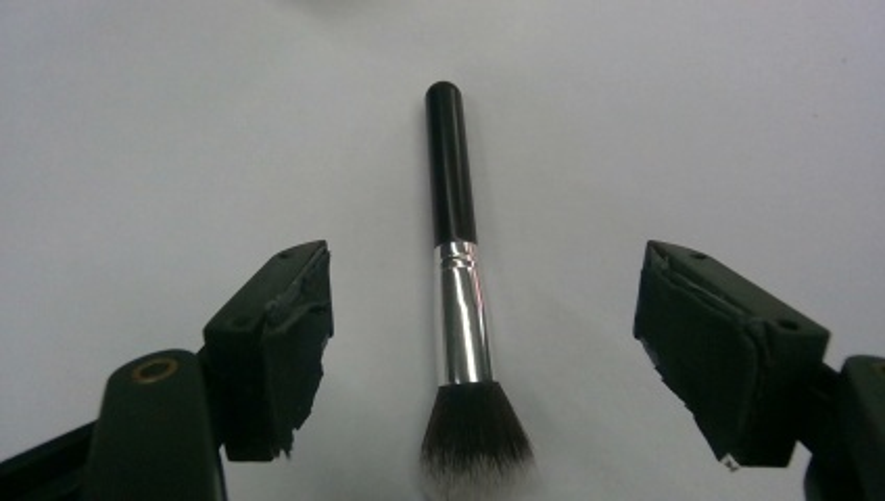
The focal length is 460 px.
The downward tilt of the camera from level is 70 degrees.
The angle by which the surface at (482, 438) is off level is 5 degrees.
